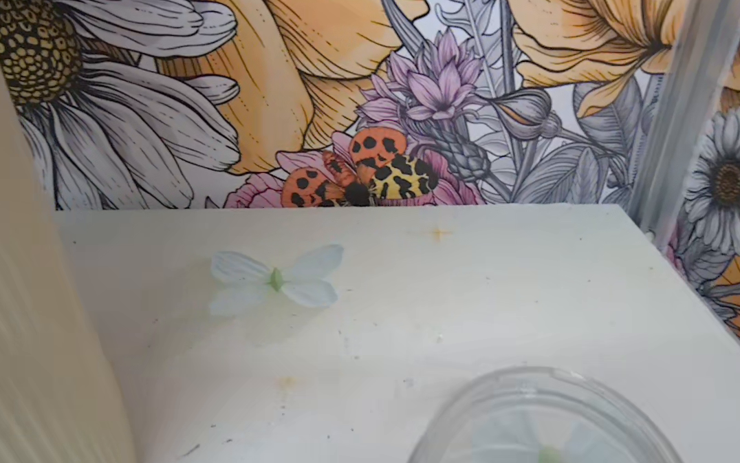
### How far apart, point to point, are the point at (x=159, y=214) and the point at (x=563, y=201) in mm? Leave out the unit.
397

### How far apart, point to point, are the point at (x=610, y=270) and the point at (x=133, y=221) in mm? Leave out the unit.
414

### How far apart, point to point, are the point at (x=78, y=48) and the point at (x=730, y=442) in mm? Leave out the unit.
530

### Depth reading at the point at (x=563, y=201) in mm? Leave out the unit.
483

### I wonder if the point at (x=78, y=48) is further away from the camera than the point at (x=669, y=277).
Yes

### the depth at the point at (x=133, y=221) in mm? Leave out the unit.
453

